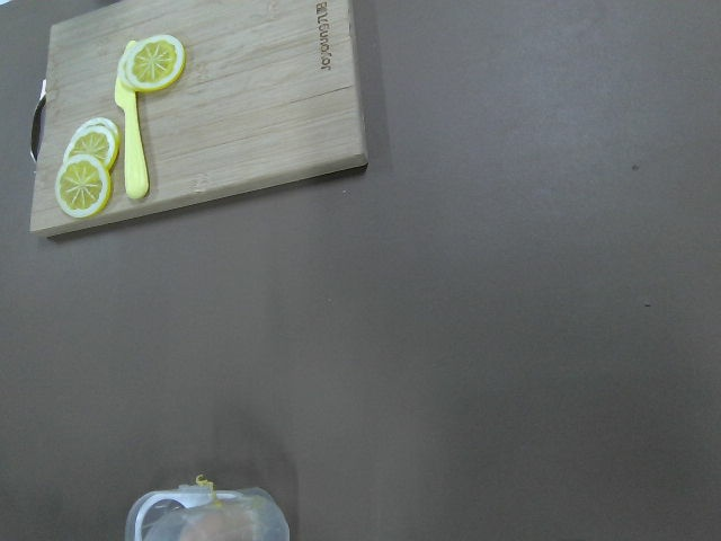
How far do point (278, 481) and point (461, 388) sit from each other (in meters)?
0.148

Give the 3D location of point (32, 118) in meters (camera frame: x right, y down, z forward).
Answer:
(-0.351, -0.159, 0.552)

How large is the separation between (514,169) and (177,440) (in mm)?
330

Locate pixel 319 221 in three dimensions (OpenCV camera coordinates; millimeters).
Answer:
(-34, -38, 418)

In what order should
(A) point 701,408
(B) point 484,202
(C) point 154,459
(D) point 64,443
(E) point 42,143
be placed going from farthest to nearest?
(E) point 42,143 > (D) point 64,443 > (C) point 154,459 > (B) point 484,202 > (A) point 701,408

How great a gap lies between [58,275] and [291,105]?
0.271 meters

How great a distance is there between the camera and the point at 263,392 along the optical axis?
39.6 cm

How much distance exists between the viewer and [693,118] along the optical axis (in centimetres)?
35.4

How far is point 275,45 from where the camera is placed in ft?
1.495

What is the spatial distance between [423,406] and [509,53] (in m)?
0.277

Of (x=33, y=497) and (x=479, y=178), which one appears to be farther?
(x=33, y=497)

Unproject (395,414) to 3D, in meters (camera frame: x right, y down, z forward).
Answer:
(0.024, 0.101, 0.362)

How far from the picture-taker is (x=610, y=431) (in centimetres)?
32.2

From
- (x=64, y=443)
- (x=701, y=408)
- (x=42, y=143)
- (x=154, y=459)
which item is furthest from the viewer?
(x=42, y=143)

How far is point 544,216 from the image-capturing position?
367 millimetres

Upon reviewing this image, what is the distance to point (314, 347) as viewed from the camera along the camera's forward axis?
393mm

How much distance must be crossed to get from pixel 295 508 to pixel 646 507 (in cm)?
22.4

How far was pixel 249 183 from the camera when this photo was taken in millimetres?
430

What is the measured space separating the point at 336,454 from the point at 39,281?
333 mm

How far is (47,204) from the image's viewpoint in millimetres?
488

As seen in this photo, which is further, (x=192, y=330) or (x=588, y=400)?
(x=192, y=330)

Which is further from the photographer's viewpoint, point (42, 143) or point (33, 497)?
point (42, 143)

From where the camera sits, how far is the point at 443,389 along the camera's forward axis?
14.06 inches
